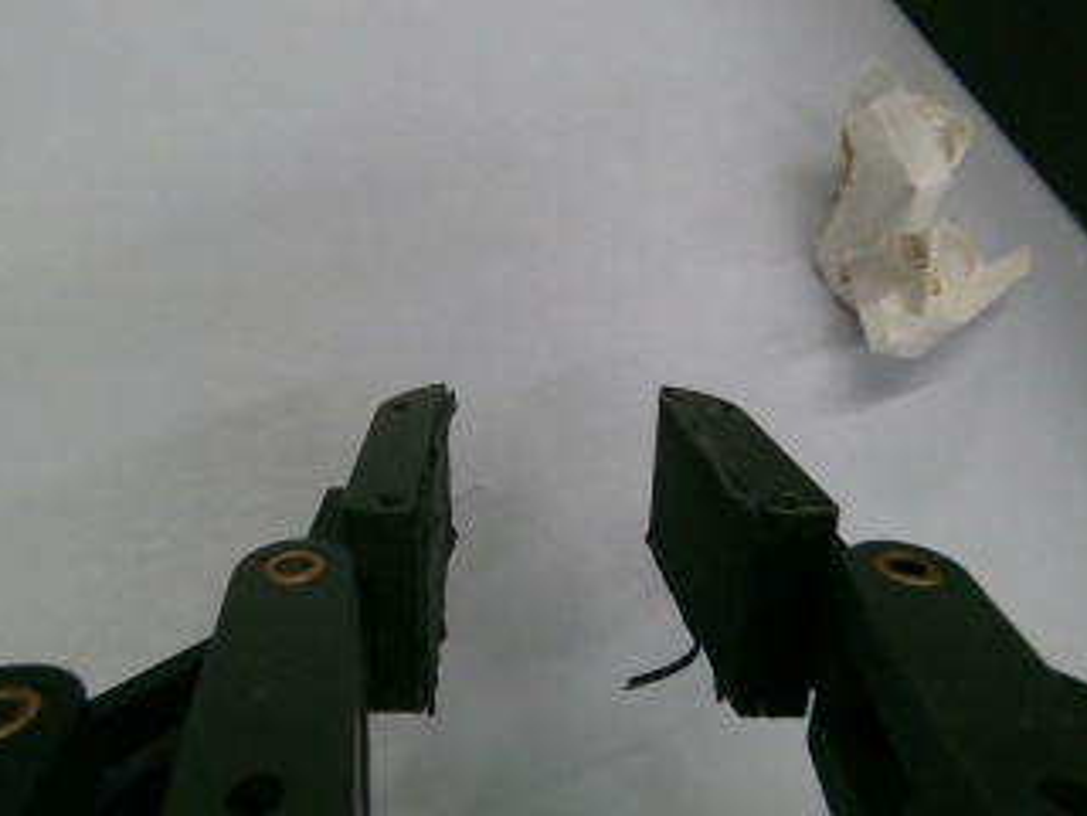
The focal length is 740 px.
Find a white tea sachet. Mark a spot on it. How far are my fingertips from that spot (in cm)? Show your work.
Where the fingertips would meet: pixel (552, 457), depth ~ 11.4 cm
White tea sachet: pixel (901, 263), depth ~ 13.5 cm
Ahead = object depth - fingertip depth = 13.5 - 11.4 = 2.1 cm
Right of the fingertips ~ 6.6 cm
Down from the fingertips ~ -3.4 cm
Total distance = sqrt(ahead**2 + right**2 + down**2) = sqrt(2.1**2 + 6.6**2 + (-3.4)**2) = 7.7 cm
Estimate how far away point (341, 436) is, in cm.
13.5
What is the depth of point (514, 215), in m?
0.153
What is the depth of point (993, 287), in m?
0.142
